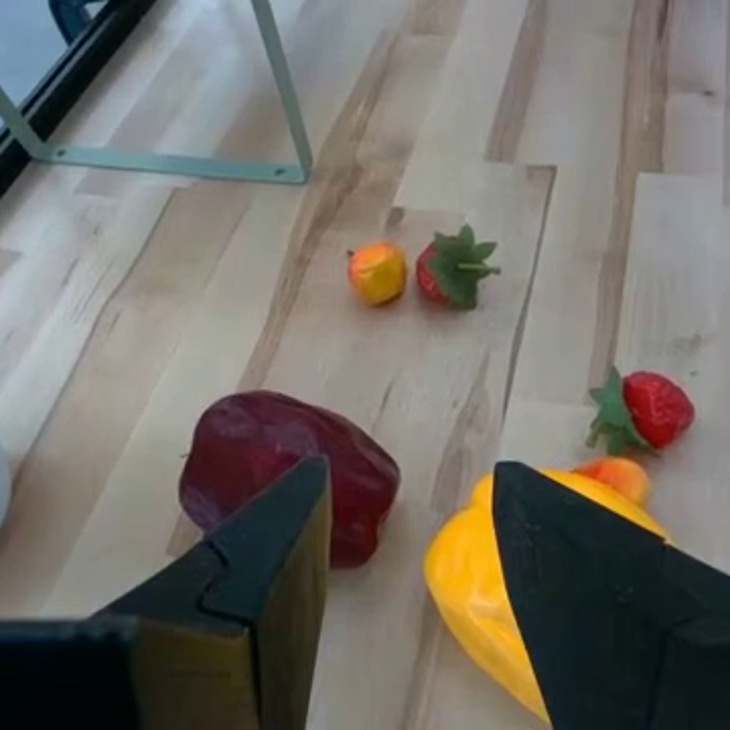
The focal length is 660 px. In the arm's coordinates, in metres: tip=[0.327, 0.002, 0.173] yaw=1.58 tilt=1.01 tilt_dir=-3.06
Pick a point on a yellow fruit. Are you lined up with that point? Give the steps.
Yellow fruit: at (376, 272)
Going straight down, the gripper lands at: (434, 695)
Error right in the image: about -0.014 m
Error up in the image: about 0.185 m
Image right, in the arm's axes = (cos(yaw), sin(yaw)) = (cos(1.58), sin(1.58)) = (-0.009, 1.000)
Image up, in the arm's axes = (-sin(yaw), cos(yaw)) = (-1.000, -0.009)
Move = error right * image right + error up * image up = -0.014 * (-0.009, 1.000) + 0.185 * (-1.000, -0.009) = (-0.185, -0.016) m
Target = tip + move = (0.327, 0.002) + (-0.185, -0.016) = (0.142, -0.014) m
Distance to move = sqrt((-0.185)^2 + (-0.016)^2) = 0.186 m
Lined up (within 0.02 m)? 0.186 >= 0.02, so no
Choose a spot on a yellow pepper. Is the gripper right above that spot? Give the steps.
Yellow pepper: at (461, 566)
Going straight down, the gripper lands at: (434, 695)
Error right in the image: about 0.012 m
Error up in the image: about 0.026 m
Image right, in the arm's axes = (cos(yaw), sin(yaw)) = (cos(1.58), sin(1.58)) = (-0.009, 1.000)
Image up, in the arm's axes = (-sin(yaw), cos(yaw)) = (-1.000, -0.009)
Move = error right * image right + error up * image up = 0.012 * (-0.009, 1.000) + 0.026 * (-1.000, -0.009) = (-0.026, 0.012) m
Target = tip + move = (0.327, 0.002) + (-0.026, 0.012) = (0.301, 0.014) m
Distance to move = sqrt((-0.026)^2 + 0.012^2) = 0.029 m
Lined up (within 0.02 m)? 0.029 >= 0.02, so no
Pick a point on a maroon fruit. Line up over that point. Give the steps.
Maroon fruit: at (258, 432)
Going straight down, the gripper lands at: (434, 695)
Error right in the image: about -0.057 m
Error up in the image: about 0.079 m
Image right, in the arm's axes = (cos(yaw), sin(yaw)) = (cos(1.58), sin(1.58)) = (-0.009, 1.000)
Image up, in the arm's axes = (-sin(yaw), cos(yaw)) = (-1.000, -0.009)
Move = error right * image right + error up * image up = -0.057 * (-0.009, 1.000) + 0.079 * (-1.000, -0.009) = (-0.078, -0.058) m
Target = tip + move = (0.327, 0.002) + (-0.078, -0.058) = (0.249, -0.056) m
Distance to move = sqrt((-0.078)^2 + (-0.058)^2) = 0.097 m
Lined up to begin with (within 0.02 m)? 0.097 >= 0.02, so no
